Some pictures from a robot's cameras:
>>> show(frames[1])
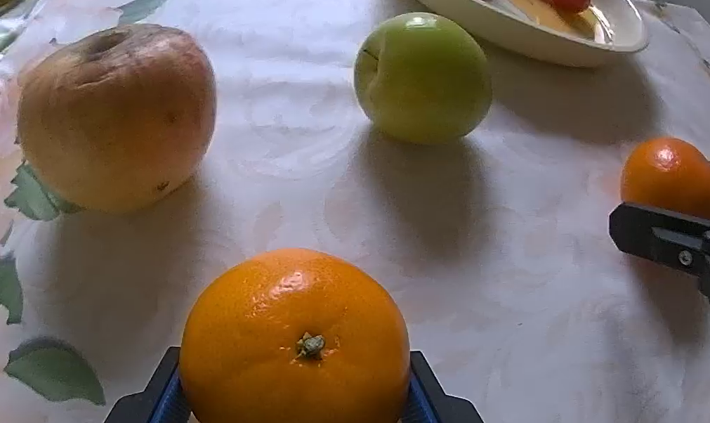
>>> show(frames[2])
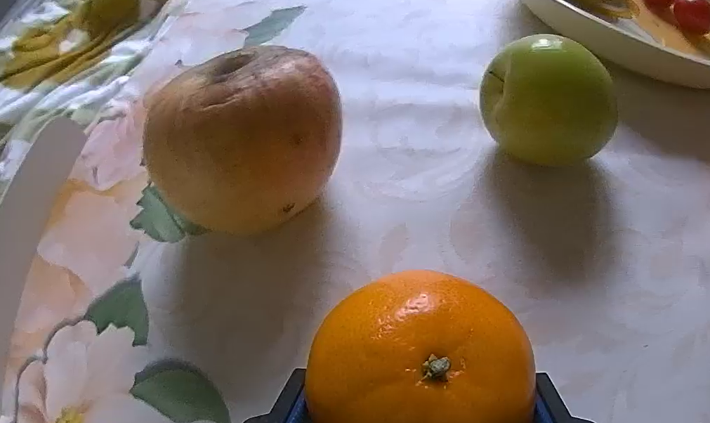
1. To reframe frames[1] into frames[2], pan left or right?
left
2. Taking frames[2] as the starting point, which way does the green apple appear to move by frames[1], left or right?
left
